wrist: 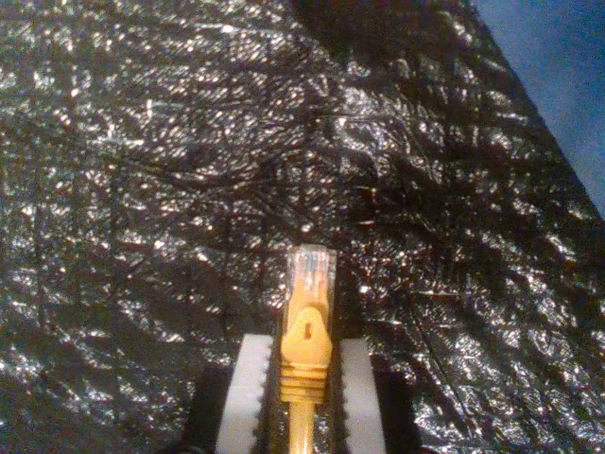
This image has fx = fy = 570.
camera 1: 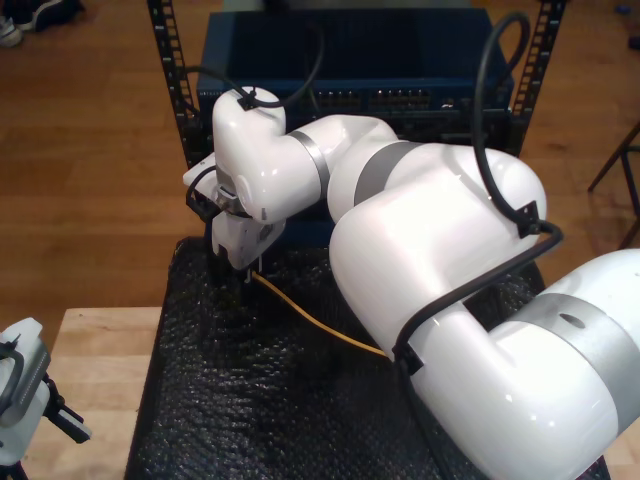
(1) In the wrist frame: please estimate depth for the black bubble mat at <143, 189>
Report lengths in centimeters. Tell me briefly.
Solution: Around 14.2 cm.
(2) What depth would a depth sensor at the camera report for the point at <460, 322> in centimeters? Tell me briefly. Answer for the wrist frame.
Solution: Roughly 15.3 cm from the viewpoint.
